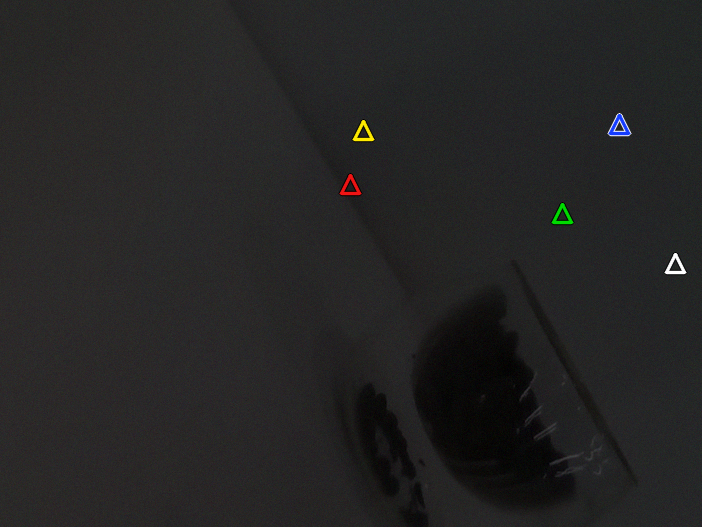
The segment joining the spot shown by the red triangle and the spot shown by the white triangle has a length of 0.228 m.
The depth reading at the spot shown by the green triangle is 0.575 m.
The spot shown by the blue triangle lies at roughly 0.553 m from the camera.
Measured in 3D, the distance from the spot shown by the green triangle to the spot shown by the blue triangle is 0.068 m.
